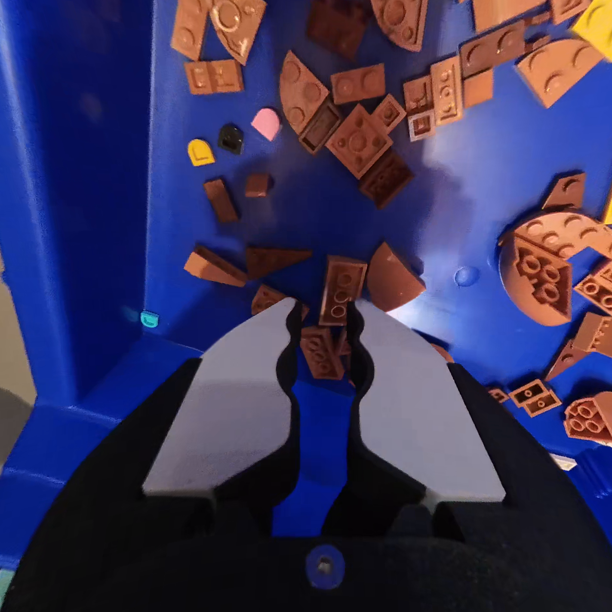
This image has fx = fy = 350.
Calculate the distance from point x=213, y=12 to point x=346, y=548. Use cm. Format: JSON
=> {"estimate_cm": 13.3}
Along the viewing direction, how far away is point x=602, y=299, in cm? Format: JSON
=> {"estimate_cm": 12.9}
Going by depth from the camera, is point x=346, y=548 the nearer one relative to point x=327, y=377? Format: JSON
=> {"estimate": true}
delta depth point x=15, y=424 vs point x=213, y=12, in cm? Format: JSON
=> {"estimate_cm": 15.5}
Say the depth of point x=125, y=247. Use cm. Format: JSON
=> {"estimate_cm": 14.1}
